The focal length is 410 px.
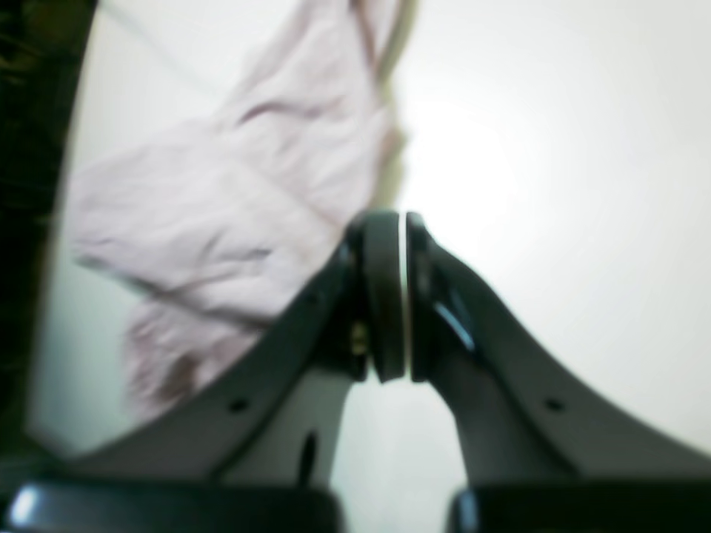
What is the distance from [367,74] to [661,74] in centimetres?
18.9

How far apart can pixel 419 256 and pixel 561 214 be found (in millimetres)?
146

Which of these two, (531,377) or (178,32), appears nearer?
(531,377)

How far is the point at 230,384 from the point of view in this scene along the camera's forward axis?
2.61 inches

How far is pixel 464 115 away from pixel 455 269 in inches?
7.56

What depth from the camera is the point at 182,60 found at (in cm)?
49.3

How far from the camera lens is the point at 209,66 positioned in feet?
1.484

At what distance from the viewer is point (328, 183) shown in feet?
1.014

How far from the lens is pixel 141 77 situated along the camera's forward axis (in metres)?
0.554

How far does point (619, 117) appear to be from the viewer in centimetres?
19.2

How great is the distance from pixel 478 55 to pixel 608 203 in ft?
0.415

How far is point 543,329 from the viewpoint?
0.201m

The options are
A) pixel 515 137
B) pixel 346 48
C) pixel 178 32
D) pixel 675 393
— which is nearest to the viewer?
pixel 675 393

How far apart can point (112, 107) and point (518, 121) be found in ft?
1.917

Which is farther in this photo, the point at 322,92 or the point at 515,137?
the point at 322,92

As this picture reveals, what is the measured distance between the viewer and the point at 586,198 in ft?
0.646

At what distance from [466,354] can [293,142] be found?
301mm

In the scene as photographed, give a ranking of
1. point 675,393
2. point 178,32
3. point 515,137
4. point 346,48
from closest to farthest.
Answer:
point 675,393
point 515,137
point 346,48
point 178,32

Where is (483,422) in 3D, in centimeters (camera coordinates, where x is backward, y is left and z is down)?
(-7.1, -2.3, 2.8)

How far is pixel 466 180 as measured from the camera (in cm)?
24.3

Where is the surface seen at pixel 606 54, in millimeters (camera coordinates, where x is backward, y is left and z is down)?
(-201, -133, -113)

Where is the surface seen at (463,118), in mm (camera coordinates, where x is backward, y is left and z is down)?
(-250, -68, -93)
